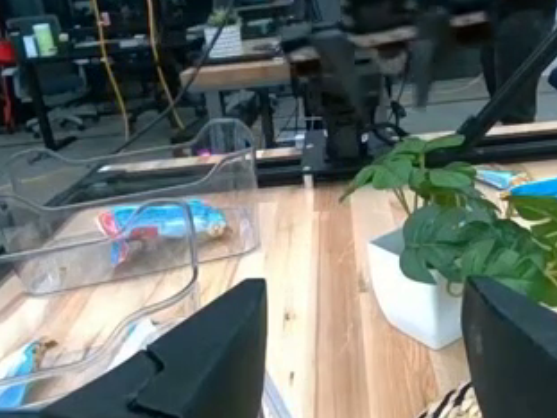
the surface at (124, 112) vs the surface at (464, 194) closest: surface at (464, 194)
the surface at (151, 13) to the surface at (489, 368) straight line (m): 4.29
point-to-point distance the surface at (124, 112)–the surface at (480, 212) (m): 4.10
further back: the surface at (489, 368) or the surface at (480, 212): surface at (480, 212)
